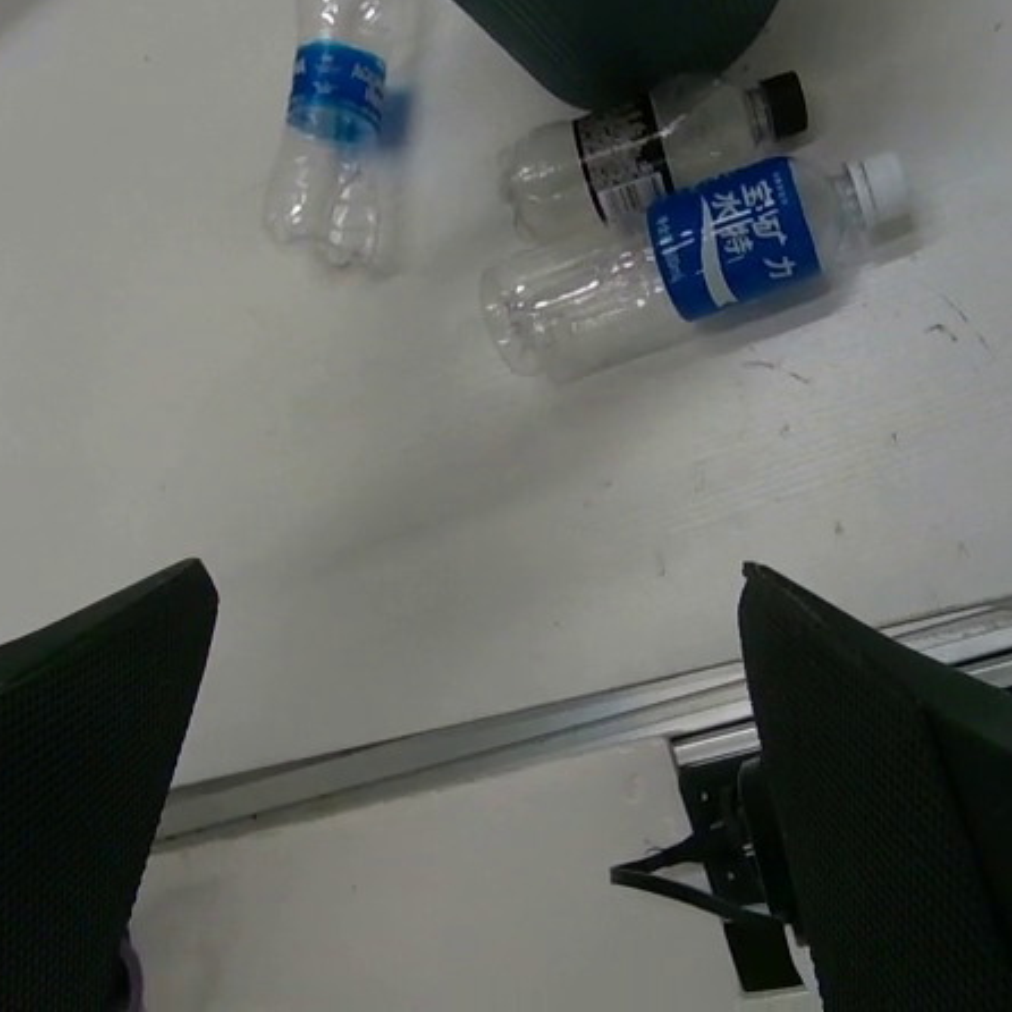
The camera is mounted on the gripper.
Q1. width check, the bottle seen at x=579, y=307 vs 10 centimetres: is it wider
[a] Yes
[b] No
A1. [b]

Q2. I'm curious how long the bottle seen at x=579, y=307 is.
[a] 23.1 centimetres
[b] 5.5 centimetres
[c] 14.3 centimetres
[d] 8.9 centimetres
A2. [a]

